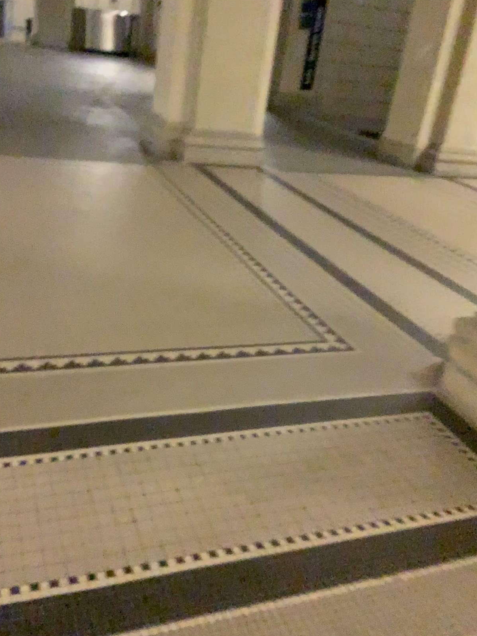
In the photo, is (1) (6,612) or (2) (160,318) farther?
(2) (160,318)

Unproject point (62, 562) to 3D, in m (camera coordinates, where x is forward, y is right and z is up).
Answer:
(1.39, -0.38, -0.53)

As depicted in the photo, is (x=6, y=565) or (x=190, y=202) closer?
(x=6, y=565)

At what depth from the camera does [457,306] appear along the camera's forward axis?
3.19m

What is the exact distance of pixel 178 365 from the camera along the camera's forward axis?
7.40ft

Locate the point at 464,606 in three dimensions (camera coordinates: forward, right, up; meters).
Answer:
(1.44, 0.50, -0.65)

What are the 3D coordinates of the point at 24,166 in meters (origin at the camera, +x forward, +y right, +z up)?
(4.57, -1.55, 1.09)

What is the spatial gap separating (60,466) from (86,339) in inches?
29.0

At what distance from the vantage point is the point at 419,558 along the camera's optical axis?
156cm

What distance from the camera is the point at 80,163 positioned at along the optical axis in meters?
4.85

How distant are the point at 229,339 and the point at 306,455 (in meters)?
0.73

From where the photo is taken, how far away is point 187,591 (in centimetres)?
137

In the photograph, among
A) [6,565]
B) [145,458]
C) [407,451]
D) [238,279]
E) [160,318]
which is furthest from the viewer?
[238,279]

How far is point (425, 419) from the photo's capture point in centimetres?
216

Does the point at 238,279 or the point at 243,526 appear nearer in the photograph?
the point at 243,526

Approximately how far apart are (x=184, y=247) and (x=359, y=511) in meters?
2.08

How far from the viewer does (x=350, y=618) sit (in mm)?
1372

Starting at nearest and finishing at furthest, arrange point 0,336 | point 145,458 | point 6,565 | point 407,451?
point 6,565
point 145,458
point 407,451
point 0,336

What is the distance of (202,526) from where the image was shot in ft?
5.10

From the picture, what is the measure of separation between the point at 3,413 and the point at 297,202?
325 centimetres

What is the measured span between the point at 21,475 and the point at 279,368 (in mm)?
1029

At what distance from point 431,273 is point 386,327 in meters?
0.94

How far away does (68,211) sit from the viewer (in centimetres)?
374
